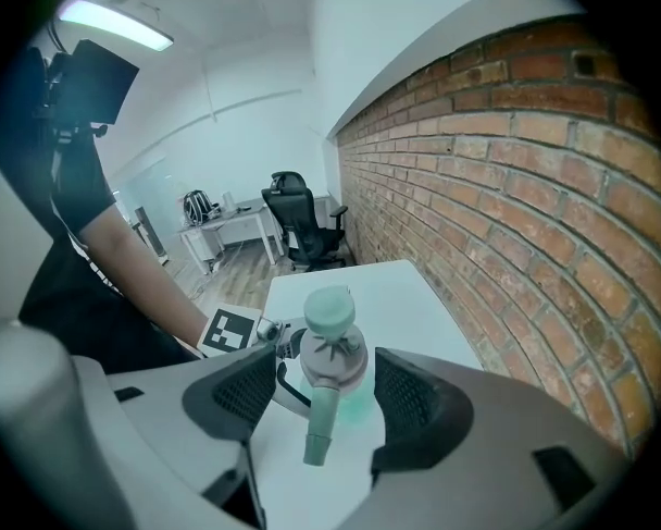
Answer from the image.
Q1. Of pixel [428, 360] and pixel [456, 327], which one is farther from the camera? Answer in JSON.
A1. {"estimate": "pixel [456, 327]"}

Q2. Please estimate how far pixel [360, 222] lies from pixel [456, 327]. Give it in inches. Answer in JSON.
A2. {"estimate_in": 47}

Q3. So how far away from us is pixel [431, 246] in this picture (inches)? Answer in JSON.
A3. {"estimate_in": 21}

